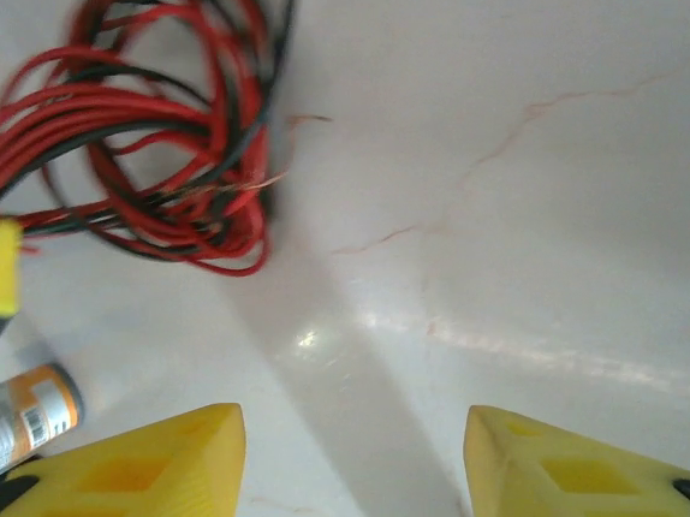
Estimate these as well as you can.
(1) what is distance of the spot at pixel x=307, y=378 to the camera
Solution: approx. 20.1cm
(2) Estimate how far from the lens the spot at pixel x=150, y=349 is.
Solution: approx. 26.3cm
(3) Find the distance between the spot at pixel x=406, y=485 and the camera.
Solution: approx. 18.8cm
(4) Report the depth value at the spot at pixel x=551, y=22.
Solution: approx. 11.6cm
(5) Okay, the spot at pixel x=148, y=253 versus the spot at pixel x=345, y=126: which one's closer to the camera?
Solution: the spot at pixel x=345, y=126
